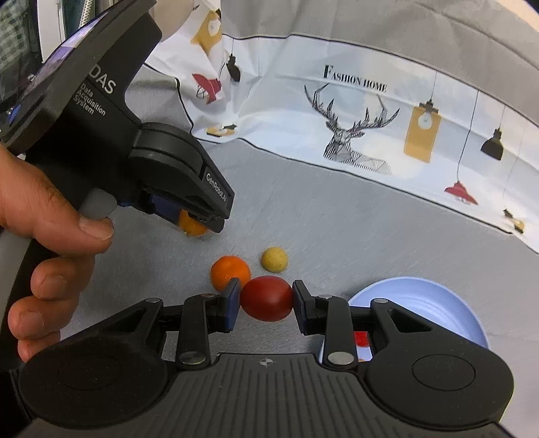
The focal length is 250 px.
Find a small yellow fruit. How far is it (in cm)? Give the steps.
Location: (275, 259)
Endpoints: (261, 255), (288, 264)
Apparent size = sqrt((288 - 261)^2 + (264 - 255)^2) = 28 px
Physical size ≈ 2.8 cm
Distance from the camera = focal length * physical size / apparent size = 250 * 2.8 / 28 = 25.0 cm
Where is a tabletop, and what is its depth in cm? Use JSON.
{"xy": [337, 219], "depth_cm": 31.2}
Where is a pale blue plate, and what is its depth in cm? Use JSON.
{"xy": [438, 303], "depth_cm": 21.5}
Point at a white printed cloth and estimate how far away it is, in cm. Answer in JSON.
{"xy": [337, 117], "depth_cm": 46.0}
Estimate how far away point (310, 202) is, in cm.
33.1
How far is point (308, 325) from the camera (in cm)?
9.3
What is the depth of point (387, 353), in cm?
5.6
